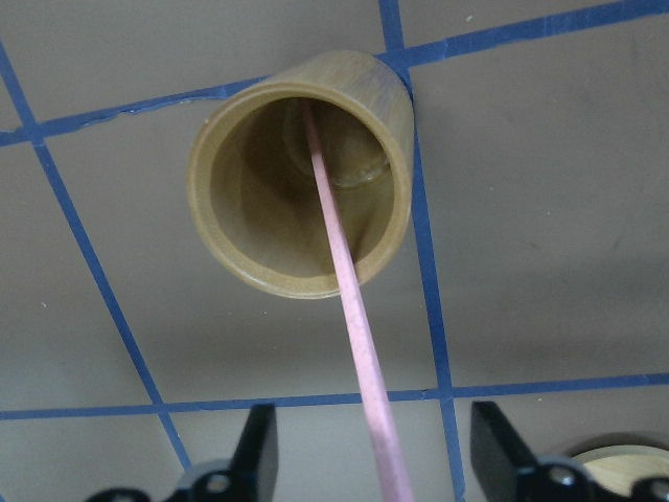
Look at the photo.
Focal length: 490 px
Q: Along the viewing direction, how far away is the spot at pixel (8, 116)? A rough figure will do.
A: approximately 31 cm
Q: Along the viewing direction, how far away is the spot at pixel (364, 269)? A rough figure will do.
A: approximately 18 cm
Q: Along the viewing direction, how far away is the spot at pixel (85, 234)? A rough figure will do.
A: approximately 35 cm
Q: Along the viewing direction, how far away is the spot at pixel (324, 484)? A rough figure will do.
A: approximately 43 cm
